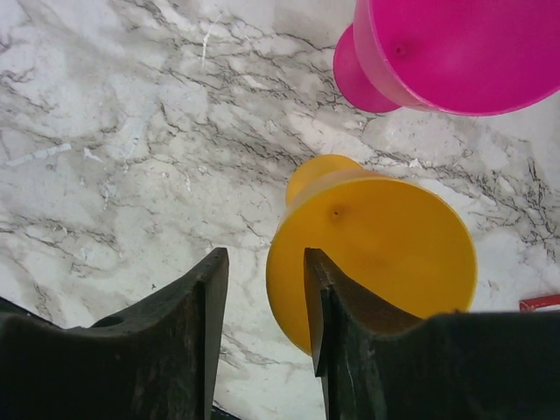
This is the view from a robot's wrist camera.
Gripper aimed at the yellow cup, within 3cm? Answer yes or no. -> No
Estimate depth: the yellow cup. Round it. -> 16cm
